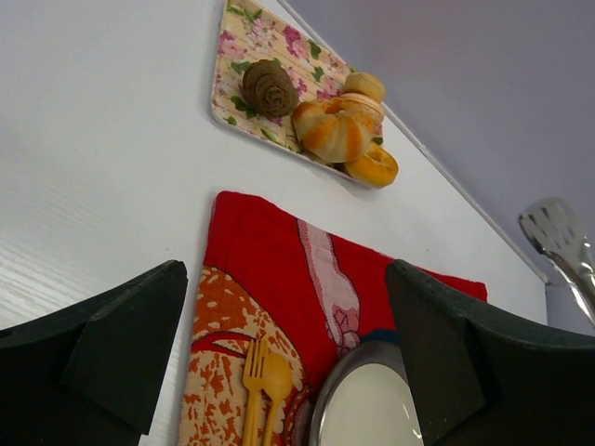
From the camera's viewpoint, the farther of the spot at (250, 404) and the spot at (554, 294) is the spot at (554, 294).
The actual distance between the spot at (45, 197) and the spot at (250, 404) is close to 0.251 meters.
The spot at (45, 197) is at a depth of 0.290 meters.
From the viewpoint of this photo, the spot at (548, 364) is 0.055 meters away.
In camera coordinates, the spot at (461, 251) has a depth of 0.683 meters.
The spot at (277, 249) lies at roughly 0.407 meters from the camera.
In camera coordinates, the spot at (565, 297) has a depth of 0.906 meters.
